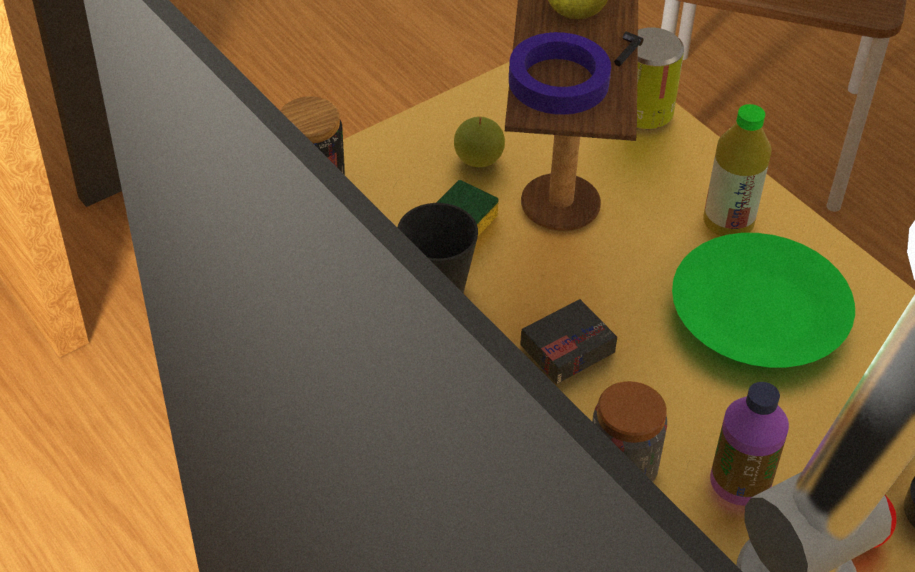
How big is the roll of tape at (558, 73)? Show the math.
Real span ~ 10.6 cm
Edges: (509, 73), (610, 73)
Span in the image = 610 - 509 = 101 px
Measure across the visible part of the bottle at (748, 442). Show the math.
Real span ~ 6.0 cm
Edges: (720, 435), (781, 451)
Span in the image = sqrt((781 - 720)**2 + (451 - 435)**2) = 63 px
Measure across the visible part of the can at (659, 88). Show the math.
Real span ~ 12.3 cm
Edges: (659, 127), (661, 29)
Span in the image = sqrt((661 - 659)**2 + (127 - 29)**2) = 98 px
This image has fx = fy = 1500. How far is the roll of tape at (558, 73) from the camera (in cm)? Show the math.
Distance from the camera = focal length * real span / span in the image = 1500 * 10.6 / 101 = 157.4 cm
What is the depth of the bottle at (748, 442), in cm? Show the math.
Distance from the camera = focal length * real span / span in the image = 1500 * 6.0 / 63 = 142.9 cm
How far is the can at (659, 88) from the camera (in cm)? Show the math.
Distance from the camera = focal length * real span / span in the image = 1500 * 12.3 / 98 = 188.3 cm
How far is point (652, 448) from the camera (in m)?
1.46
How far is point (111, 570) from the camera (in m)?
2.40
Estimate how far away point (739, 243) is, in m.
1.73
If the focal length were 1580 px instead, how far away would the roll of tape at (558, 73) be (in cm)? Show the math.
Distance from the camera = focal length * real span / span in the image = 1580 * 10.6 / 101 = 165.8 cm
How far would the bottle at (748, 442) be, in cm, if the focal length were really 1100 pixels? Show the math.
Distance from the camera = focal length * real span / span in the image = 1100 * 6.0 / 63 = 104.8 cm
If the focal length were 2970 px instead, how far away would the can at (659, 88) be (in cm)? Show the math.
Distance from the camera = focal length * real span / span in the image = 2970 * 12.3 / 98 = 372.8 cm
